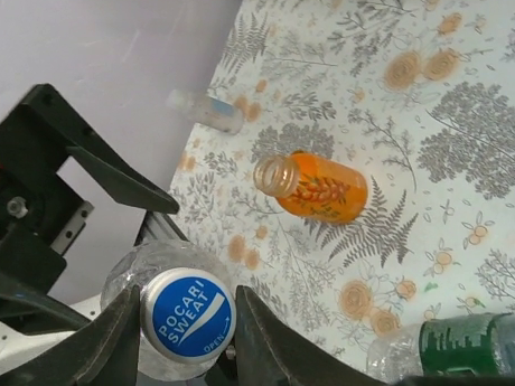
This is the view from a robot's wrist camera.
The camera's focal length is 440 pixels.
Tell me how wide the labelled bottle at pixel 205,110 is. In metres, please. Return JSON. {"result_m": 0.039}
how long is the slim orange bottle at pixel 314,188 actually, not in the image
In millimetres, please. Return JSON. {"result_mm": 120}
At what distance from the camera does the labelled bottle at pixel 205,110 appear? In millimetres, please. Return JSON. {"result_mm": 632}
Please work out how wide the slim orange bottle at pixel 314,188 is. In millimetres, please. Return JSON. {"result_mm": 60}
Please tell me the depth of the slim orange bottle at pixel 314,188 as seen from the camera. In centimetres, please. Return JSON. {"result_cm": 41.7}
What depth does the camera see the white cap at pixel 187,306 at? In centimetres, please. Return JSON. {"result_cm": 13.7}
